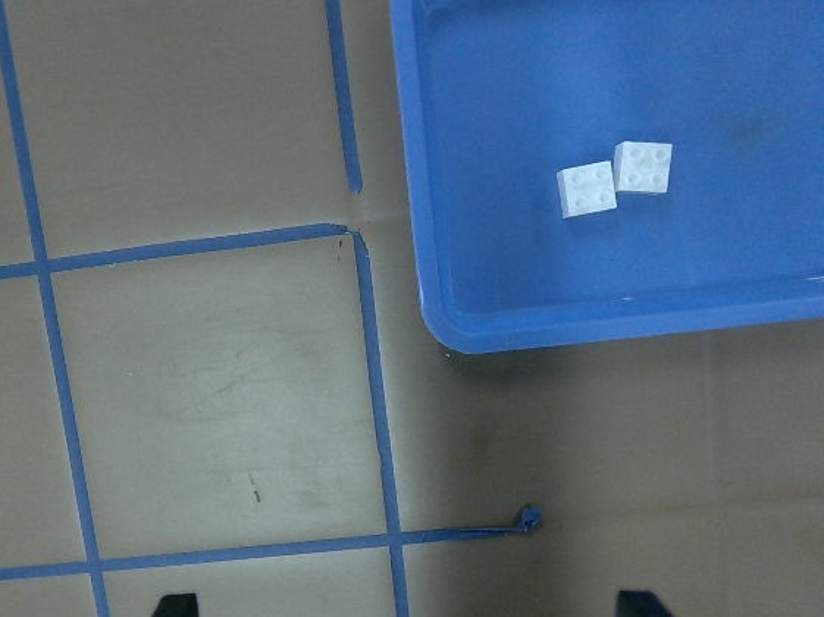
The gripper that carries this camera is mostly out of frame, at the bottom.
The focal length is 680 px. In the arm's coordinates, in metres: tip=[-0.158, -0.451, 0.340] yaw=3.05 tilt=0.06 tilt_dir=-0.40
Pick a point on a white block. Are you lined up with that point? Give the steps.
White block: pixel (586, 187)
Where the gripper would land: (405, 387)
Offset right in the image ≈ 0.124 m
Offset up in the image ≈ 0.138 m
Image right, in the arm's axes = (cos(yaw), sin(yaw)) = (cos(3.05), sin(3.05)) = (-0.996, 0.091)
Image up, in the arm's axes = (-sin(yaw), cos(yaw)) = (-0.091, -0.996)
Move = offset right · image right + offset up · image up = 0.124 · (-0.996, 0.091) + 0.138 · (-0.091, -0.996) = (-0.136, -0.126) m
Target = tip + move = (-0.158, -0.451) + (-0.136, -0.126) = (-0.294, -0.577) m
Distance to move = √((-0.136)² + (-0.126)²) = 0.185 m
Lined up (within 0.02 m)? 0.185 ≥ 0.02, so no
